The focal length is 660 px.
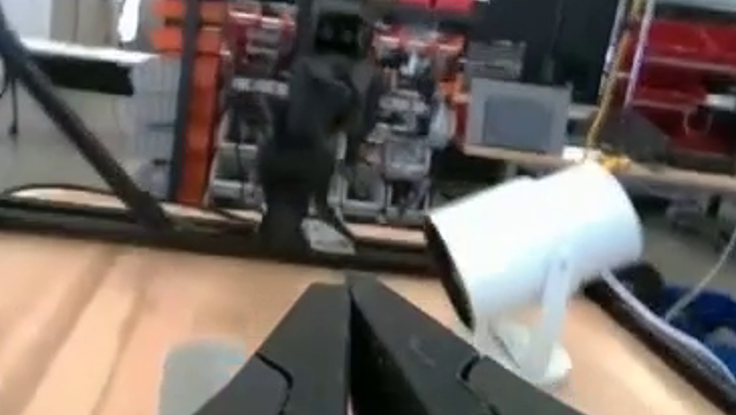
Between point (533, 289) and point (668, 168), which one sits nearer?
point (533, 289)

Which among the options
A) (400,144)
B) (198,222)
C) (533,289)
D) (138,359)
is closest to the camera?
(138,359)

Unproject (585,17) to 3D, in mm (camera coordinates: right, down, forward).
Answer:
(1464, -1303, 4634)

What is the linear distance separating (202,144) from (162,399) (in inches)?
90.19

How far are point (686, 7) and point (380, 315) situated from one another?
5.551 m

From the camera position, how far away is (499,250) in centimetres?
53.2

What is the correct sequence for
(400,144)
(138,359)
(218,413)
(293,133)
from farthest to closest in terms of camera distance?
(400,144)
(293,133)
(138,359)
(218,413)

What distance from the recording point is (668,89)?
434.1 centimetres

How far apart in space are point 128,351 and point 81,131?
28.4 cm

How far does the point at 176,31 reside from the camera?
99.16 inches

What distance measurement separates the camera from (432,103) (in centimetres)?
229.2

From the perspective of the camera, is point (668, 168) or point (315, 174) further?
point (668, 168)

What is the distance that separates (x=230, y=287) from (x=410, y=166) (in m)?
1.706

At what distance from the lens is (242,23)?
226.7 centimetres

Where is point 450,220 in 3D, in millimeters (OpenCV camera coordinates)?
(66, 10, 552)

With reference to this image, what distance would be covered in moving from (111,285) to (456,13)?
1.946m

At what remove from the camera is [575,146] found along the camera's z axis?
99.14 inches

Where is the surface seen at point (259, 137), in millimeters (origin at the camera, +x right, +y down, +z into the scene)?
(-121, -77, 710)

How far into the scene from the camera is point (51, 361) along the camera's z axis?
457 mm

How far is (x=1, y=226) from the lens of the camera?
26.62 inches

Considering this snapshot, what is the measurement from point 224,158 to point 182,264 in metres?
1.726

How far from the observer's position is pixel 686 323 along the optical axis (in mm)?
2670
